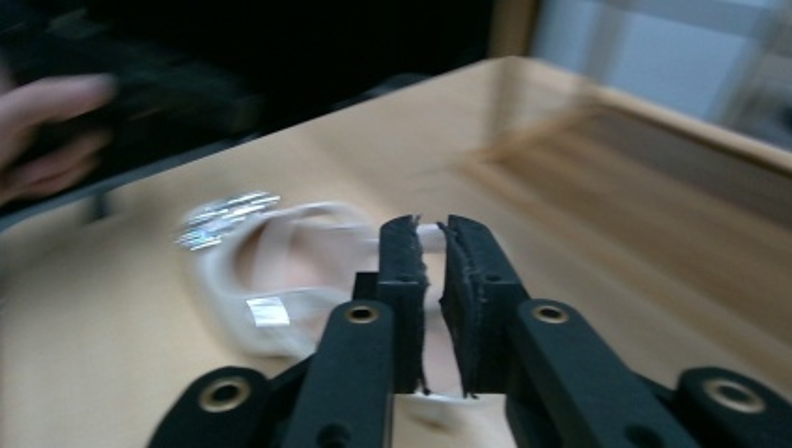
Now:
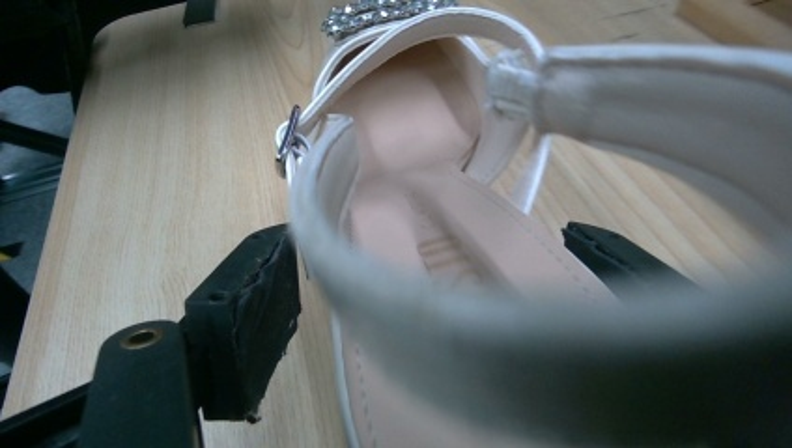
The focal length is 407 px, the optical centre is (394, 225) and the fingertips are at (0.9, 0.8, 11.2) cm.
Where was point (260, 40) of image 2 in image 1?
[157, 227]
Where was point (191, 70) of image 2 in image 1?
[100, 263]
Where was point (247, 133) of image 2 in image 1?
[167, 311]
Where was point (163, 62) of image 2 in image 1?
[66, 261]
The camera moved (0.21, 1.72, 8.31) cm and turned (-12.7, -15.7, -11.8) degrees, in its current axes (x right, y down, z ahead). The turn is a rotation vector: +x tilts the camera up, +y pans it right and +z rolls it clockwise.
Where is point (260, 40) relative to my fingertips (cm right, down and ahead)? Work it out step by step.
Match in image 1: (157, 227)
Lens distortion: small
Corrected for the turn = (157, 227) rotated by (12.7, 15.7, 11.8) degrees = (296, 106)
Shift in y = 106 - 40 = 66 px
Pixels from centre = 106 - 225 = -119 px
Depth = (focal length · move down - pixels from centre · move ahead) / shift = (407 · 1.72 - (-119) · 8.31) / 66 = (700.04 - (-988.89)) / 66 = 1688.93 / 66 = 25.6 cm
Right of the camera ≈ -8.5 cm
Down from the camera ≈ -11.8 cm
Offset = (right, down, depth) - fingertips = (-8.5, -11.8, 25.6) - (0.9, 0.8, 11.2) = (-9.4, -12.6, 14.4) cm
Between the fingers? no
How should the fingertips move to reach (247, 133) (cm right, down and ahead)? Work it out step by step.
Match in image 1: (167, 311)
Lens distortion: small
Corrected for the turn = (167, 311) rotated by (12.7, 15.7, 11.8) degrees = (296, 184)
Shift in y = 184 - 133 = 51 px
Pixels from centre = 184 - 225 = -41 px
Depth = (focal length · move down - pixels from centre · move ahead) / shift = (407 · 1.72 - (-41) · 8.31) / 51 = (700.04 - (-340.71)) / 51 = 1040.75 / 51 = 20.4 cm
Right of the camera = (x - centre x) · depth / focal length = (247 - 394) · 20.4 / 407 = -7.4 cm
Down from the camera = (y - centre y) · depth / focal length = (133 - 225) · 20.4 / 407 = -4.6 cm
Offset = (right, down, depth) - fingertips = (-7.4, -4.6, 20.4) - (0.9, 0.8, 11.2) = (-8.3, -5.4, 9.2) cm
Between the fingers? no
